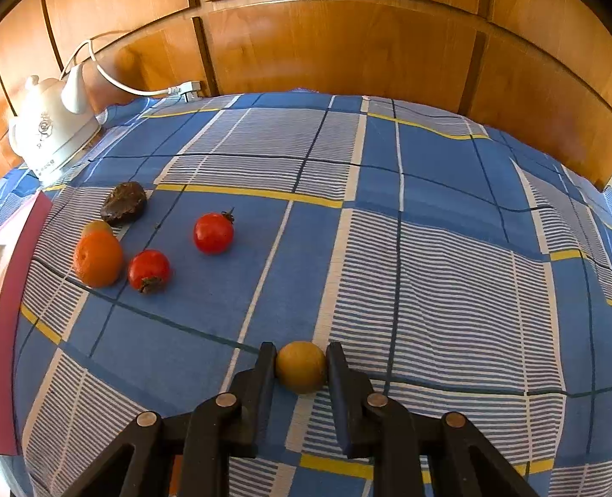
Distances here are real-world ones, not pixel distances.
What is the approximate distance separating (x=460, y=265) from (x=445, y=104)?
28.9 centimetres

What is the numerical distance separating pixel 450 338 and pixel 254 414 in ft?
0.355

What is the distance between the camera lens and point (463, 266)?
14.8 cm

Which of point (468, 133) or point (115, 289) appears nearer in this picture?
point (115, 289)

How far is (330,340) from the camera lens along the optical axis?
0.124 meters

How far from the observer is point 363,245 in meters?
0.159

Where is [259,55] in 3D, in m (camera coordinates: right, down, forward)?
(-0.064, -0.285, 0.303)

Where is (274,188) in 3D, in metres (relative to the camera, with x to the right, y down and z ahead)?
(-0.023, -0.045, 0.192)

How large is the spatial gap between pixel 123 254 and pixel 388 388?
0.196m

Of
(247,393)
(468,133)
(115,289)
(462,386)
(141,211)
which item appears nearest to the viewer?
(247,393)

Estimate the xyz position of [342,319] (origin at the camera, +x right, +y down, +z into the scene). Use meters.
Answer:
(0.019, 0.036, 0.131)

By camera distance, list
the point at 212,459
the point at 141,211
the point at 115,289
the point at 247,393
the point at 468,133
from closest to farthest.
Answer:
the point at 212,459 → the point at 247,393 → the point at 115,289 → the point at 141,211 → the point at 468,133

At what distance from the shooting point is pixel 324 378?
4.12 inches

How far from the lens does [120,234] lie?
0.175 metres

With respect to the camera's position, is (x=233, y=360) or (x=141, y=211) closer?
(x=233, y=360)

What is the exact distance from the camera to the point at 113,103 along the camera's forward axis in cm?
37.3

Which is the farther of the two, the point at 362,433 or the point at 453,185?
the point at 453,185

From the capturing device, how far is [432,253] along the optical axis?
15.5cm

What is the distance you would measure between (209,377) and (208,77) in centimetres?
42.8

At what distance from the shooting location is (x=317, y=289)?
0.467 feet

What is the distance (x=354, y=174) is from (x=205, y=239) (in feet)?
0.399

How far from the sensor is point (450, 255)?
15.3 centimetres

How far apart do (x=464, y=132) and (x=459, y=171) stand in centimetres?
9.0
